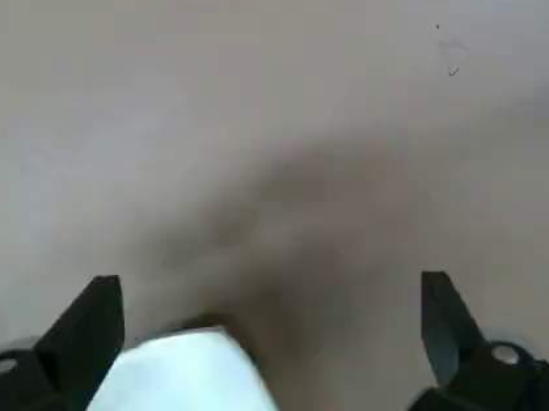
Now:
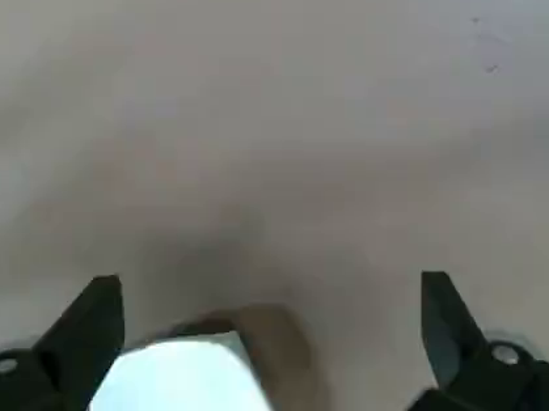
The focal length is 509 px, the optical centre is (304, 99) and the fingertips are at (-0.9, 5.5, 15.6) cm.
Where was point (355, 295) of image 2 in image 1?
[348, 291]
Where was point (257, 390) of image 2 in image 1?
[256, 383]
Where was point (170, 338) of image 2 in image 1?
[169, 333]
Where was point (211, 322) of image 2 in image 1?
[208, 316]
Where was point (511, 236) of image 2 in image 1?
[495, 230]
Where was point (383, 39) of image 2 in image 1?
[355, 45]
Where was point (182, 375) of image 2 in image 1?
[182, 367]
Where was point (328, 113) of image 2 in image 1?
[311, 116]
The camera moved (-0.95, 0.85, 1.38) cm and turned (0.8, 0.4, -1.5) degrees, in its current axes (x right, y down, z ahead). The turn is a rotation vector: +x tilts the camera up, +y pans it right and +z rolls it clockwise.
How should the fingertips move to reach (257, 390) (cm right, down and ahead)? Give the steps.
Match in image 1: (256, 383)
Lens distortion: small
Corrected for the turn = (256, 383) rotated by (-0.8, -0.4, 1.5) degrees = (244, 391)
Parallax in x = 244 - 257 = -13 px
Pixels from centre = 244 - 304 = -60 px
Depth = (focal length * move right - pixels from centre * move ahead) / parallax = (509 * (-0.95) - (-60) * 1.38) / (-13) = (-483.55 - (-82.8)) / (-13) = -400.75 / (-13) = 30.8 cm
Right of the camera: about -2.9 cm
Down from the camera: about 17.8 cm
Offset = (right, down, depth) - fingertips = (-2.9, 17.8, 30.8) - (-0.9, 5.5, 15.6) = (-2.0, 12.3, 15.2) cm
Between the fingers? no
